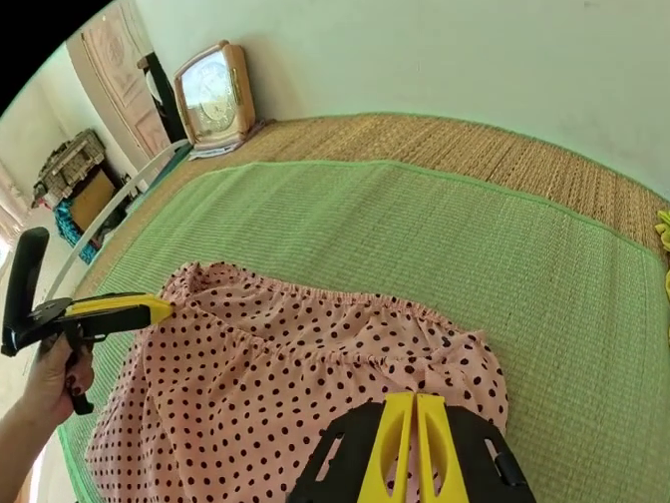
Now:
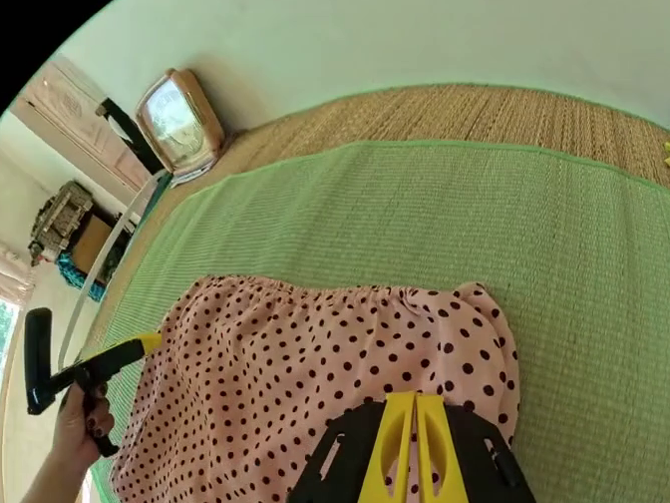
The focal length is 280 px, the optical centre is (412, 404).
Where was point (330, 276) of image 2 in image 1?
[350, 281]
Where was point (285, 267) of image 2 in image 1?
[307, 264]
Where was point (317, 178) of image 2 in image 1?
[347, 185]
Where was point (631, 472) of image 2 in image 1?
[597, 477]
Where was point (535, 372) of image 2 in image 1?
[525, 387]
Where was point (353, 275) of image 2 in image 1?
[373, 283]
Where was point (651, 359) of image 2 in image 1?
[618, 389]
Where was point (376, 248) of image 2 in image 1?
[398, 261]
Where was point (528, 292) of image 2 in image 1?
[525, 322]
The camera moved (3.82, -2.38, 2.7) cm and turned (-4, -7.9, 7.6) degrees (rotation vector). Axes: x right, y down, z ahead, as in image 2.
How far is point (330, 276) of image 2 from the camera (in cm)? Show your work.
Match in image 1: (350, 281)
Lens distortion: too large to triangulate
Depth ≈ 27.0 cm
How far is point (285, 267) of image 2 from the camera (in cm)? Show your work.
Match in image 1: (307, 264)
Lens distortion: too large to triangulate
Depth ≈ 29.2 cm
